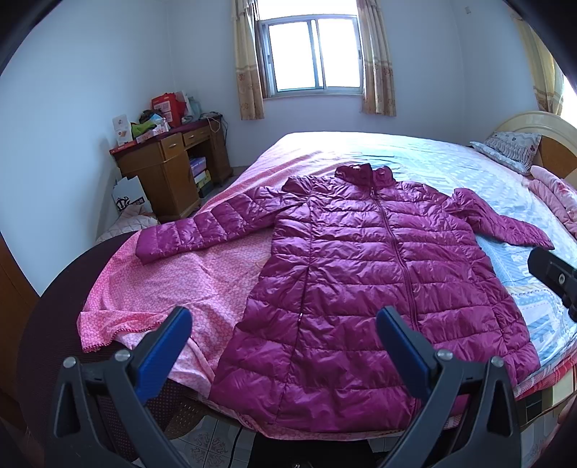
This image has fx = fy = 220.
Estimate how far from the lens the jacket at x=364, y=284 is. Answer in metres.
0.287m
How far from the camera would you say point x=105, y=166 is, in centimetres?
130.4cm
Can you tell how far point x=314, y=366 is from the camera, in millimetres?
216mm
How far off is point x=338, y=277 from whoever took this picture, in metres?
0.302m
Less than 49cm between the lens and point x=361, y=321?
Yes
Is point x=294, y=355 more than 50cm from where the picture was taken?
No
